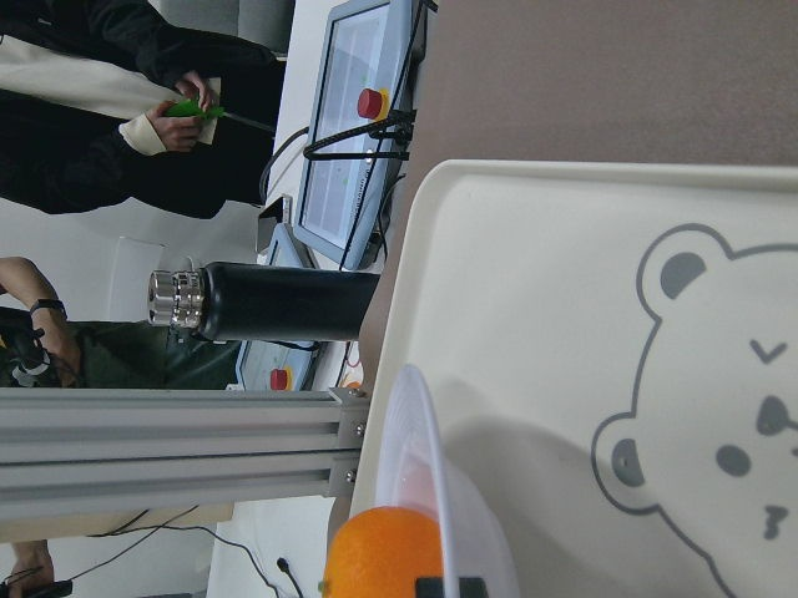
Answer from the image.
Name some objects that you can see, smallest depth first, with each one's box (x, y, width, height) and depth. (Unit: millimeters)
- orange fruit: [320, 507, 123, 91]; 194 mm
- white bear tray: [355, 162, 443, 436]; 222 mm
- white plastic bowl: [375, 365, 145, 233]; 261 mm
- black water bottle: [148, 263, 231, 78]; 504 mm

